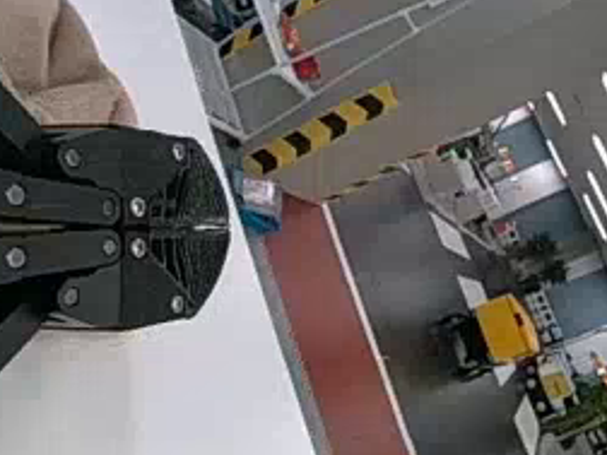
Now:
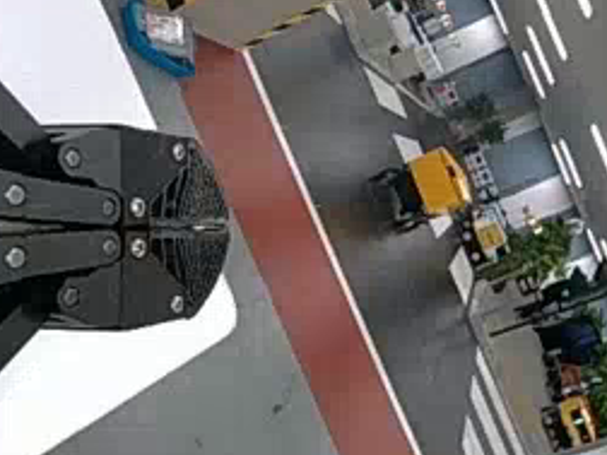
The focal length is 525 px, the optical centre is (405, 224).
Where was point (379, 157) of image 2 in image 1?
[443, 301]
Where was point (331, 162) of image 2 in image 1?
[398, 308]
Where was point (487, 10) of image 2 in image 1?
[546, 155]
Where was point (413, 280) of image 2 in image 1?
[475, 434]
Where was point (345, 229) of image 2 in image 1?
[409, 378]
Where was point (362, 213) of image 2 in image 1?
[426, 359]
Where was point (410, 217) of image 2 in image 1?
[475, 366]
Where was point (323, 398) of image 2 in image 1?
out of view
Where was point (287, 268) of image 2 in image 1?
[353, 426]
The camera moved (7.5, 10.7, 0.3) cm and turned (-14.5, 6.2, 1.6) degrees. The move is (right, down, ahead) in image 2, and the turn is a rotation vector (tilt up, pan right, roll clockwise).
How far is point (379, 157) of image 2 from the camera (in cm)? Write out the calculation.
In image 1: (443, 301)
Lens distortion: small
Without the rotation = (443, 301) rotated by (14.5, -6.2, -1.6) degrees = (386, 167)
Parallax in y = 167 - 157 = 10 px
Pixels from centre = 167 - 224 = -57 px
Depth = (focal length * move down - pixels from centre * move ahead) / parallax = (525 * 10.7 - (-57) * 0.3) / 10 = (5617.5 - (-17.1)) / 10 = 5634.6 / 10 = 563.5 cm
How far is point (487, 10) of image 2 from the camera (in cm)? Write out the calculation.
In image 1: (546, 155)
Lens distortion: small
Without the rotation = (546, 155) rotated by (14.5, -6.2, -1.6) degrees = (490, 12)
Parallax in x = 490 - 487 = 3 px, too small to triangulate
Estimated depth ~ 1350.1 cm
